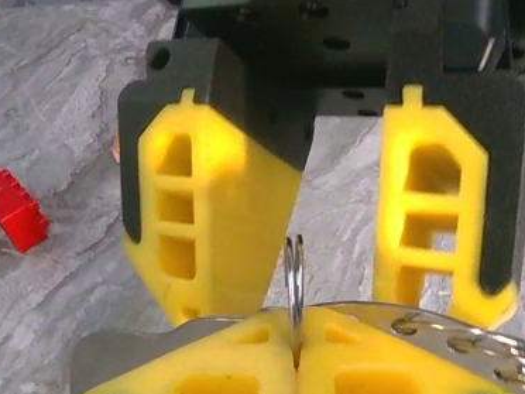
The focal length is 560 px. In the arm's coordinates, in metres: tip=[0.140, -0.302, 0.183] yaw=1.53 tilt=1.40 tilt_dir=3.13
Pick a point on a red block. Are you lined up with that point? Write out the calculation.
Red block: at (10, 206)
Going straight down, the gripper lands: below the picture
Error right in the picture ~ -0.203 m
Error up in the picture ~ 0.201 m
Picture right, in the arm's axes = (cos(yaw), sin(yaw)) = (cos(1.53), sin(1.53)) = (0.041, 0.999)
Picture up, in the arm's axes = (-sin(yaw), cos(yaw)) = (-0.999, 0.041)
Move = error right * picture right + error up * picture up = -0.203 * (0.041, 0.999) + 0.201 * (-0.999, 0.041) = (-0.209, -0.195) m
Target = tip + move = (0.140, -0.302) + (-0.209, -0.195) = (-0.069, -0.497) m
Distance to move = sqrt((-0.209)**2 + (-0.195)**2) = 0.286 m
Lined up (within 0.02 m)? 0.286 >= 0.02, so no
